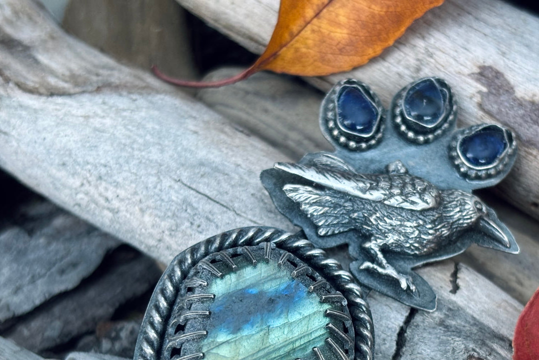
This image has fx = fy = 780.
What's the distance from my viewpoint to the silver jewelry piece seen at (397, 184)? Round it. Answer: 6 inches.
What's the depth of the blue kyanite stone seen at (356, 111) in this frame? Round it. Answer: 6 inches.
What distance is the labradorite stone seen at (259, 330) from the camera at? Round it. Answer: 5 inches.
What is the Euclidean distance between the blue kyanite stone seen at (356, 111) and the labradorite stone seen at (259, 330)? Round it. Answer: 2 inches.
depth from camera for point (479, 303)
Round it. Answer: 6 inches.
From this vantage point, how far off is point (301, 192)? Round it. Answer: 6 inches.
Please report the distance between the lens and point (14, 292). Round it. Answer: 7 inches.
